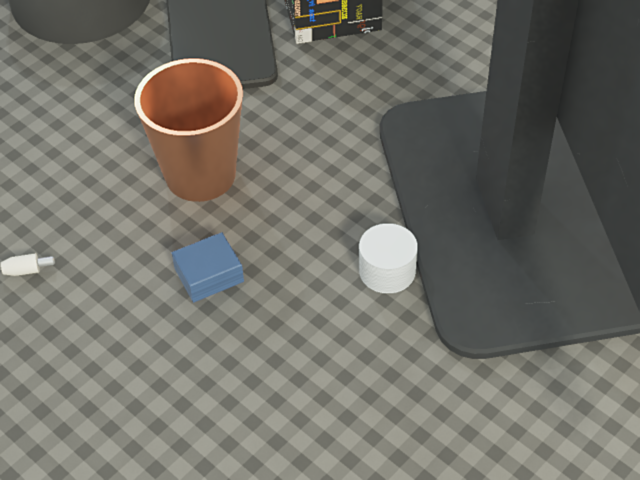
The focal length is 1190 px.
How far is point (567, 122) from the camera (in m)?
0.68
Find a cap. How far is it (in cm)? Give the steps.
Pixel: (387, 258)
Edges: (388, 224), (388, 292)
Span in the image = 292 − 224 = 68 px
Actual span ≈ 4.4 cm
Distance from the camera = focal length × actual span / span in the image = 1190 × 4.4 / 68 = 77.0 cm
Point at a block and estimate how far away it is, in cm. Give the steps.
Pixel: (208, 267)
Edges: (180, 278), (235, 255)
Span in the image = √((235 − 180)² + (278 − 255)²) = 60 px
Actual span ≈ 3.8 cm
Distance from the camera = focal length × actual span / span in the image = 1190 × 3.8 / 60 = 75.4 cm
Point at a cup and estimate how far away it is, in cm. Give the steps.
Pixel: (193, 108)
Edges: (174, 62), (226, 191)
Span in the image = √((226 − 174)² + (191 − 62)²) = 139 px
Actual span ≈ 9.4 cm
Distance from the camera = focal length × actual span / span in the image = 1190 × 9.4 / 139 = 80.5 cm
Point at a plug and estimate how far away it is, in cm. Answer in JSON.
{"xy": [25, 264], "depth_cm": 77.4}
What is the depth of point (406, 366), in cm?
73.2
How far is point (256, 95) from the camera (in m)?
0.88
